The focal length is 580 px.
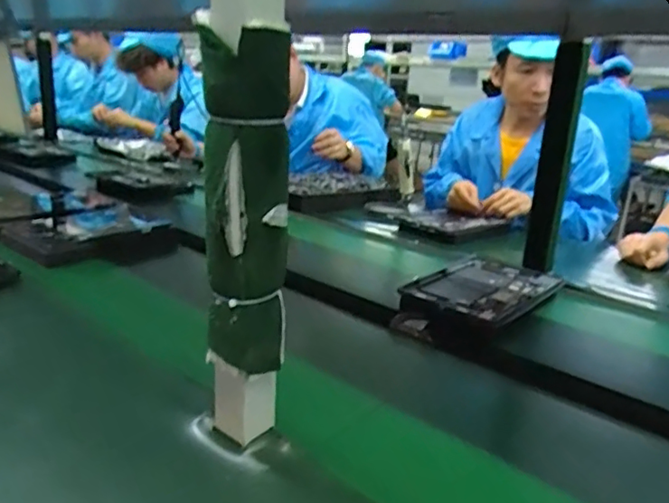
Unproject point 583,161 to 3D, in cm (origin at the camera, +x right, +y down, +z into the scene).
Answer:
(59.3, -21.4, 137.5)

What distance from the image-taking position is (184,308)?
1.09m

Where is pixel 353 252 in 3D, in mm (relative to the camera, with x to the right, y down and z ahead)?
(43, 3, 1329)

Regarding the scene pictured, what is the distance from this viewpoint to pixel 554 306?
92.3 centimetres

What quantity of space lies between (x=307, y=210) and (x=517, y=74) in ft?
1.91

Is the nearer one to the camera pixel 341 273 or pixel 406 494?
pixel 406 494

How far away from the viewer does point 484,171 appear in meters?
1.49

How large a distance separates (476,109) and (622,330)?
2.637 feet

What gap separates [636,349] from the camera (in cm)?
89.8

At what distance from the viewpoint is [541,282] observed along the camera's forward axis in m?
0.96

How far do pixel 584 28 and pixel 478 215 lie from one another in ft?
1.84

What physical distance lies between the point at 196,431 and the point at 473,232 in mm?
915

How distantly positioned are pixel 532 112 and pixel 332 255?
58.9 centimetres

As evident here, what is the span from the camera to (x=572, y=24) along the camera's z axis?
88.9cm

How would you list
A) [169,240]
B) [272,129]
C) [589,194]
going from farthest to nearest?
[589,194]
[169,240]
[272,129]

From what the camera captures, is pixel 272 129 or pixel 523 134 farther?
pixel 523 134

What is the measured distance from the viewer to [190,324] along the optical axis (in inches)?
42.51

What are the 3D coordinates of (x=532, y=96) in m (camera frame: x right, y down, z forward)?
(0.463, -0.364, 1.355)

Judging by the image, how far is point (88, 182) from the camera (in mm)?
1530

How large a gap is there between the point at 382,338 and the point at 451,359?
0.319 ft

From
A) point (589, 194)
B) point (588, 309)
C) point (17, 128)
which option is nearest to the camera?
point (588, 309)

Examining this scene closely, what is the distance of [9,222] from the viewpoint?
1092mm

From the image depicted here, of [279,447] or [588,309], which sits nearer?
[279,447]
